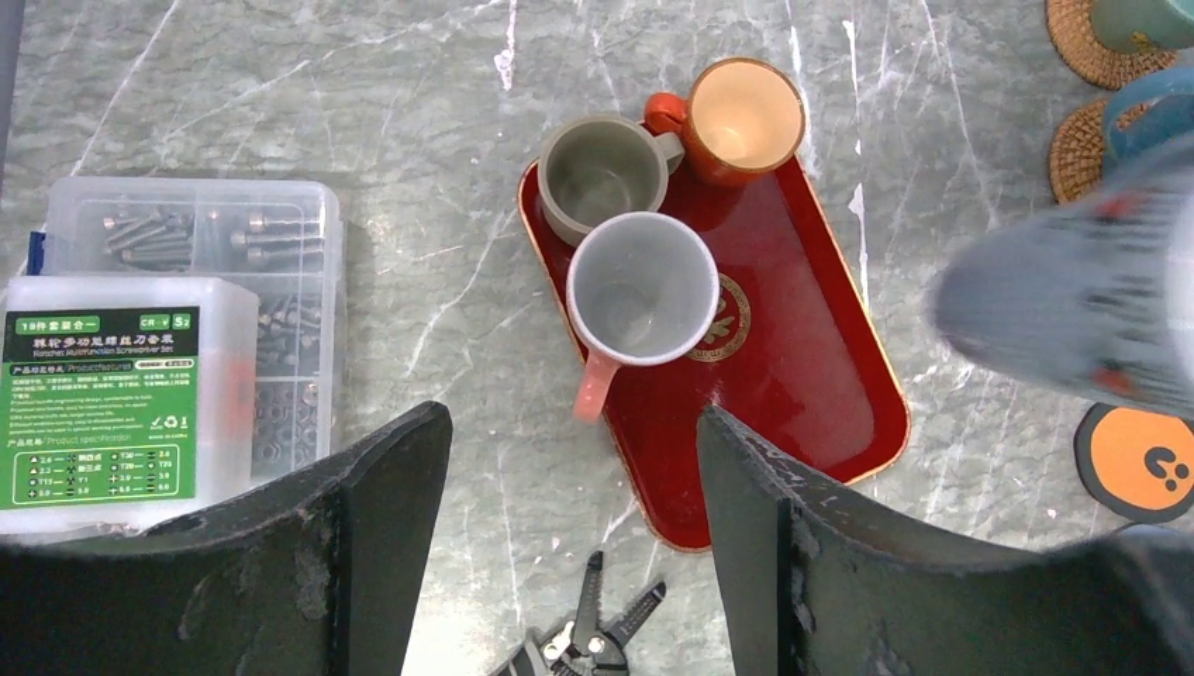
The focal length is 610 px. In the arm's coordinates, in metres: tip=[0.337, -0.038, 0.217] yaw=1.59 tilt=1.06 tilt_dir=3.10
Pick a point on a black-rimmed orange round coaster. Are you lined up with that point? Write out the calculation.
Black-rimmed orange round coaster: pixel (1134, 444)
Spot straight below the gripper: (544, 430)
Offset right in the picture ≈ 0.375 m
Offset up in the picture ≈ -0.002 m
Picture right, in the arm's axes = (cos(yaw), sin(yaw)) = (cos(1.59), sin(1.59)) = (-0.019, 1.000)
Picture up, in the arm's axes = (-sin(yaw), cos(yaw)) = (-1.000, -0.019)
Move = offset right * picture right + offset up * picture up = 0.375 * (-0.019, 1.000) + (-0.002) * (-1.000, -0.019) = (-0.005, 0.375) m
Goal = tip + move = (0.337, -0.038) + (-0.005, 0.375) = (0.332, 0.337) m
Distance to move = sqrt((-0.005)^2 + 0.375^2) = 0.375 m
Lined up (within 0.02 m)? 0.375 >= 0.02, so no
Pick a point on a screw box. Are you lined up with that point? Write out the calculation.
Screw box: pixel (251, 233)
Spot straight below the gripper: (544, 430)
Offset right in the picture ≈ -0.151 m
Offset up in the picture ≈ 0.095 m
Picture right, in the arm's axes = (cos(yaw), sin(yaw)) = (cos(1.59), sin(1.59)) = (-0.019, 1.000)
Picture up, in the arm's axes = (-sin(yaw), cos(yaw)) = (-1.000, -0.019)
Move = offset right * picture right + offset up * picture up = -0.151 * (-0.019, 1.000) + 0.095 * (-1.000, -0.019) = (-0.092, -0.153) m
Goal = tip + move = (0.337, -0.038) + (-0.092, -0.153) = (0.245, -0.191) m
Distance to move = sqrt((-0.092)^2 + (-0.153)^2) = 0.179 m
Lined up (within 0.02 m)? 0.179 >= 0.02, so no
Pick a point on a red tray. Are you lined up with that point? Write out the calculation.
Red tray: pixel (789, 365)
Spot straight below the gripper: (544, 430)
Offset right in the picture ≈ 0.146 m
Offset up in the picture ≈ 0.042 m
Picture right, in the arm's axes = (cos(yaw), sin(yaw)) = (cos(1.59), sin(1.59)) = (-0.019, 1.000)
Picture up, in the arm's axes = (-sin(yaw), cos(yaw)) = (-1.000, -0.019)
Move = offset right * picture right + offset up * picture up = 0.146 * (-0.019, 1.000) + 0.042 * (-1.000, -0.019) = (-0.045, 0.145) m
Goal = tip + move = (0.337, -0.038) + (-0.045, 0.145) = (0.292, 0.107) m
Distance to move = sqrt((-0.045)^2 + 0.145^2) = 0.152 m
Lined up (within 0.02 m)? 0.152 >= 0.02, so no
